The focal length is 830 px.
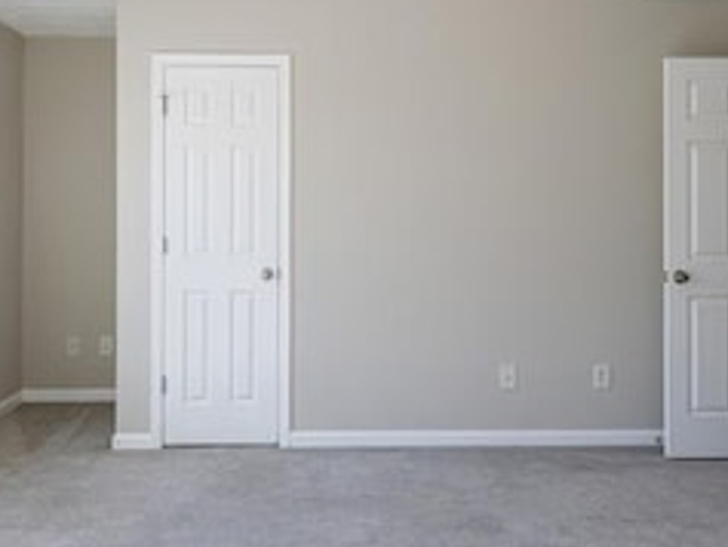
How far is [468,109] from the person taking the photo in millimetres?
4459

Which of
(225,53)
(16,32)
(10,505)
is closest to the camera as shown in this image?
(10,505)

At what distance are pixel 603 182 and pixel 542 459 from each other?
4.91 ft

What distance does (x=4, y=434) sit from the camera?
468cm

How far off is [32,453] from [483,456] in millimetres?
2329

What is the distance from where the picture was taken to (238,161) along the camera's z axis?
173 inches

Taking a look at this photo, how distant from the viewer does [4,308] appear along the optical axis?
5.14m

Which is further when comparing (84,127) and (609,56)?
(84,127)

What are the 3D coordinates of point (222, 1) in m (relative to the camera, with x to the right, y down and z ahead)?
(-0.75, -1.45, 4.31)

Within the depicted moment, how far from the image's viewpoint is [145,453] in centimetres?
435

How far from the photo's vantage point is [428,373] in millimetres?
4539

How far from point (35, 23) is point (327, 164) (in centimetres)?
204

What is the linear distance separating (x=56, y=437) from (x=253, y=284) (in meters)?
1.40

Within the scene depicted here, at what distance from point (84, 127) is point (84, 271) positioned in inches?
37.5

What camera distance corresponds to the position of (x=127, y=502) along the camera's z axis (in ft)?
11.9

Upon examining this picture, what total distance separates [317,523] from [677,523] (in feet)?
4.73

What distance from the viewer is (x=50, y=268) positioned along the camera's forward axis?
5.46 m

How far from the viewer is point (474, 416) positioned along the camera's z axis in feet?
15.0

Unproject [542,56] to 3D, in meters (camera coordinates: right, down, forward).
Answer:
(0.95, -1.18, 4.47)

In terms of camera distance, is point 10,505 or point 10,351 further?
point 10,351

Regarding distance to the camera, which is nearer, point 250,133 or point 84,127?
point 250,133

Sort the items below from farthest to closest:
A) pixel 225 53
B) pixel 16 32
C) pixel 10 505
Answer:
pixel 16 32 > pixel 225 53 > pixel 10 505

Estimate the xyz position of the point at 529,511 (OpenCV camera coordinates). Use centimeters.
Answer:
(69, 98, 359)
